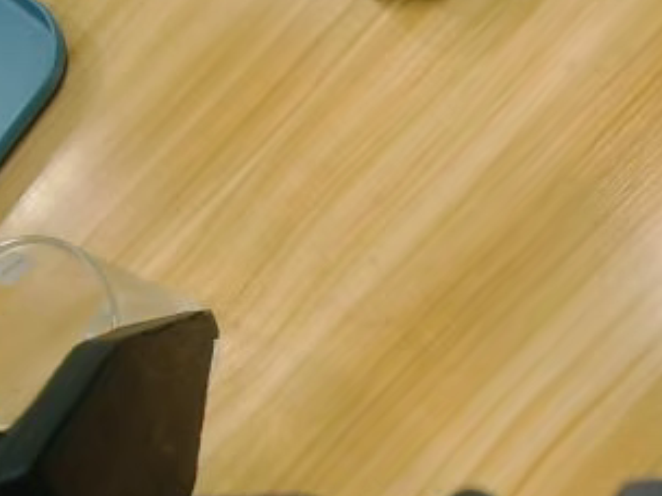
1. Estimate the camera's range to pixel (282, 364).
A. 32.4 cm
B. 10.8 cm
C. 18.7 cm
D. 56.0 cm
A. 32.4 cm
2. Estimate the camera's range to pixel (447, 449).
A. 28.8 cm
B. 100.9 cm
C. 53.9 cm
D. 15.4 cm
A. 28.8 cm
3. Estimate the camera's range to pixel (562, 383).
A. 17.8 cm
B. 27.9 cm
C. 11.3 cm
B. 27.9 cm
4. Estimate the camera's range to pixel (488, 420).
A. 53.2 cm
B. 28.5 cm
B. 28.5 cm
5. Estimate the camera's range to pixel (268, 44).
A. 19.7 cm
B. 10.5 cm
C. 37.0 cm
C. 37.0 cm
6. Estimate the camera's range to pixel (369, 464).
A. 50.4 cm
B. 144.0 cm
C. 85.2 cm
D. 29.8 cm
D. 29.8 cm
